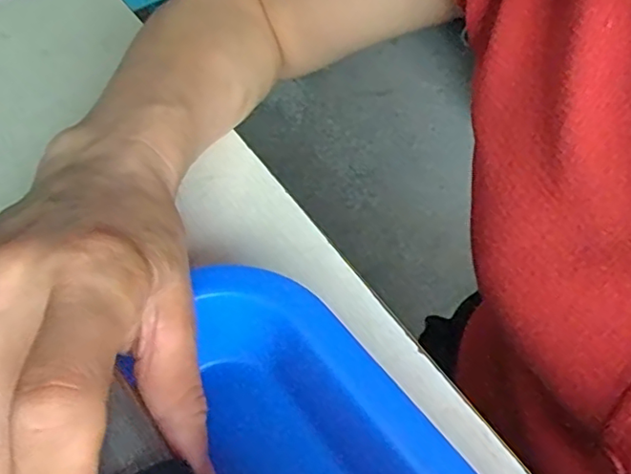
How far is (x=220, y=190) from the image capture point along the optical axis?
304 mm

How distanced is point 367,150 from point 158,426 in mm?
1287

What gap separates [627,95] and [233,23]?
0.691 feet

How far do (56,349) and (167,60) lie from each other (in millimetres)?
184

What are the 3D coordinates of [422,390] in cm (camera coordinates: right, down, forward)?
(4.1, 5.9, 23.4)

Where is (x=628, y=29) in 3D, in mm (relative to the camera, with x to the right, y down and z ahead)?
(95, -64, 187)

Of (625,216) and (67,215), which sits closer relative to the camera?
(67,215)

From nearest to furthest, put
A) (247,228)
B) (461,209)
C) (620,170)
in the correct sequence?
(620,170) → (247,228) → (461,209)

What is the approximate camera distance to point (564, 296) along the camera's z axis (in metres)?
0.219

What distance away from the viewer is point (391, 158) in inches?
55.04

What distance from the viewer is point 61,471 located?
12.3cm

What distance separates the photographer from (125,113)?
241 mm

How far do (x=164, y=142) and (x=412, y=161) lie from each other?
3.928 feet

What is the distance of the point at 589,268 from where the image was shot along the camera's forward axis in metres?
0.209

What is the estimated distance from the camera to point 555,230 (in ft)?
0.721

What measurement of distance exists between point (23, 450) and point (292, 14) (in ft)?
0.907

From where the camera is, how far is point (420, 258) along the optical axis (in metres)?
1.176

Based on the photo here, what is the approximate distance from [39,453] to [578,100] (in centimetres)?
18.9

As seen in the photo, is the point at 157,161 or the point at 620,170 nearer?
the point at 620,170

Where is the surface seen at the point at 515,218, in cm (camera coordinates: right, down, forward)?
(7.7, -0.7, 23.6)

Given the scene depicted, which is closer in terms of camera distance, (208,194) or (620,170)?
(620,170)

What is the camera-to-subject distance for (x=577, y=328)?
21.7 centimetres

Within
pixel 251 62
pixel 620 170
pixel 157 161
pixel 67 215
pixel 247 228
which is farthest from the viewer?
pixel 251 62
